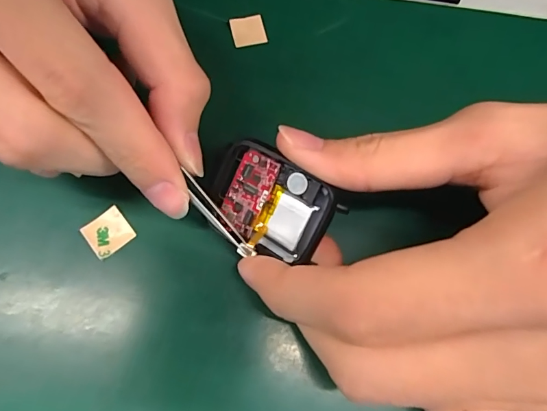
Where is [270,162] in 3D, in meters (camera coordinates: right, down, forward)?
(-0.001, -0.015, 0.137)

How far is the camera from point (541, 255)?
0.080 m

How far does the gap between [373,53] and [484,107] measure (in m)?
0.080

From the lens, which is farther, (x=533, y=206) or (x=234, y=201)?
(x=234, y=201)

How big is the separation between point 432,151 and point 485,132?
0.015 metres

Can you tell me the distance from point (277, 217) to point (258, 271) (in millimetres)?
21

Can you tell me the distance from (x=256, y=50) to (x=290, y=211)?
0.087 m

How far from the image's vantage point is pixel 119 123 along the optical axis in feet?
0.365

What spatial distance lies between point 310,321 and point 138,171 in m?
0.067

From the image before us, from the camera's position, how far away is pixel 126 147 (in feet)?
0.378

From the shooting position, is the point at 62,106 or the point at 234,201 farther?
the point at 234,201

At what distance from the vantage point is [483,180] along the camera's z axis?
0.381 feet

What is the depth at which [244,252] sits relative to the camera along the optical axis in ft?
0.456

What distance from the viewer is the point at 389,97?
0.572 feet

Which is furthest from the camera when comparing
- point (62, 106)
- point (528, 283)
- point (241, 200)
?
point (241, 200)

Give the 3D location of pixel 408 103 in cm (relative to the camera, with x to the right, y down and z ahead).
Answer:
(5.9, -4.5, 17.2)

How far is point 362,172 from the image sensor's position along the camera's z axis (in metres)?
0.120

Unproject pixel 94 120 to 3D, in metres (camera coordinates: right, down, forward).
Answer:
(-0.050, -0.024, 0.107)

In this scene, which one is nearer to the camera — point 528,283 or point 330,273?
point 528,283

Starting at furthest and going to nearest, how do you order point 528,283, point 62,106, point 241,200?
point 241,200 > point 62,106 > point 528,283

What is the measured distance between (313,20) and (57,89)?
0.128 m

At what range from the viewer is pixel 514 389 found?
0.303 ft

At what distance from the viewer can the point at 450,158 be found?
0.380 ft
